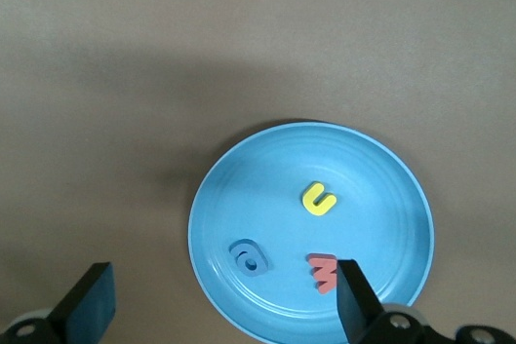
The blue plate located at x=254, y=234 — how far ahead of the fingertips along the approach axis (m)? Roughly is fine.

0.16 m along the approach axis.

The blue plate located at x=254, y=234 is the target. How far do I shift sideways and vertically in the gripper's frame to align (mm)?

Move 15 mm to the right and 51 mm down.

